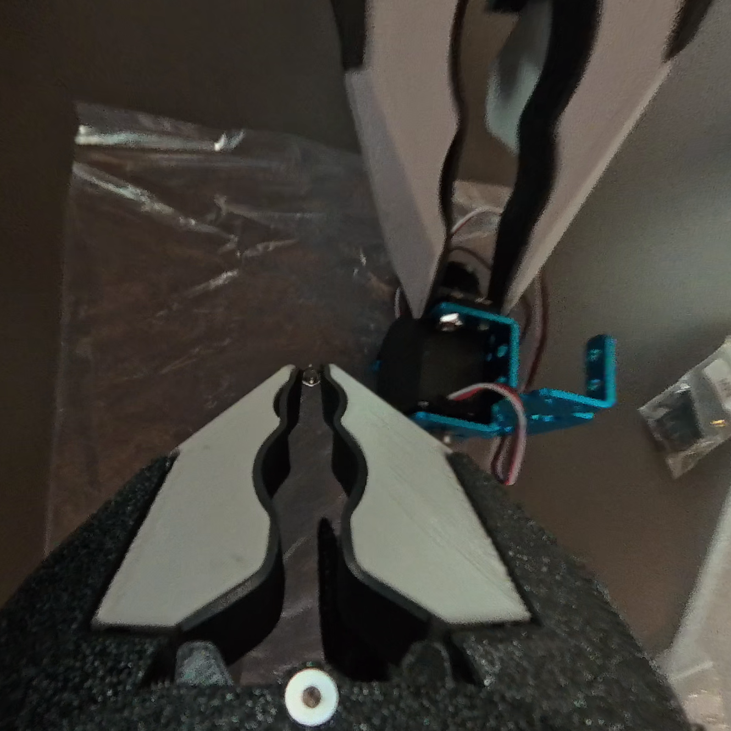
How much deeper does the spot at (327, 150) sit in the image than the servo at (428, 360)?
A) 12.1 cm
B) 4.7 cm
C) 7.6 cm
Answer: B)
Distance to the spot at (688, 493) exceeds distance to the spot at (4, 61) by how much?
A) 7.9 cm
B) 12.9 cm
C) 3.0 cm
D) 4.8 cm
Answer: A)
Along the optical axis, what's the offset from the spot at (9, 25) to the spot at (591, 454)?
A) 3.1 cm
B) 6.3 cm
C) 1.5 cm
Answer: B)
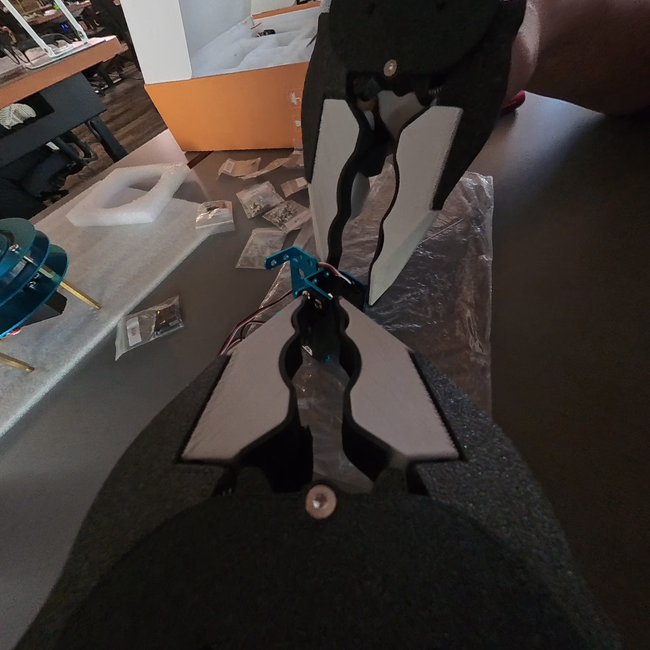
Distance to the foam sheet at (70, 315) exceeds distance to the black servo at (317, 330) by how much?
A) 15.5 cm
B) 10.0 cm
Answer: B)
